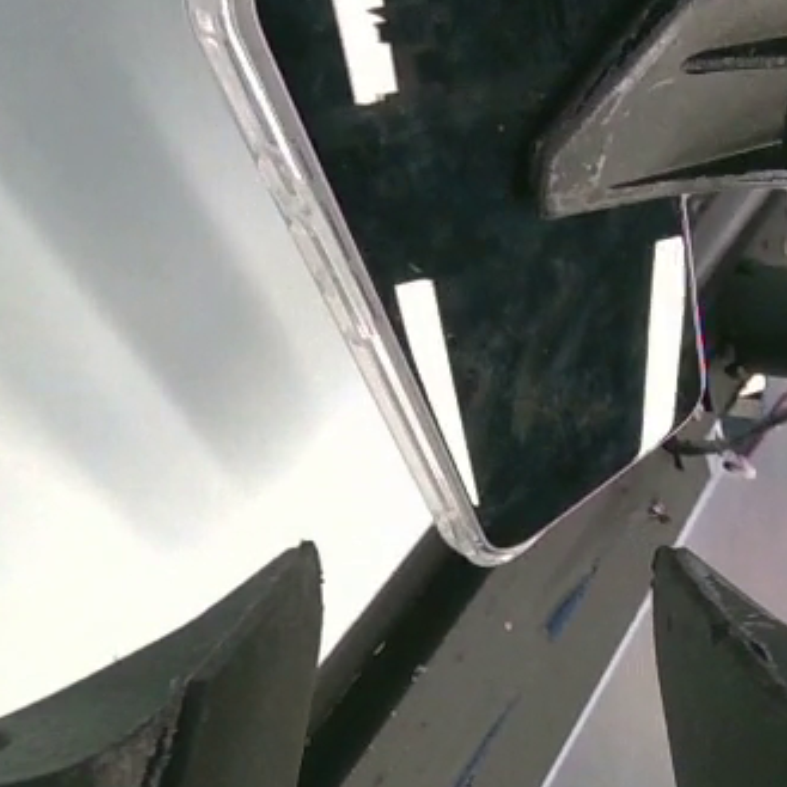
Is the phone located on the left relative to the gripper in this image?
yes

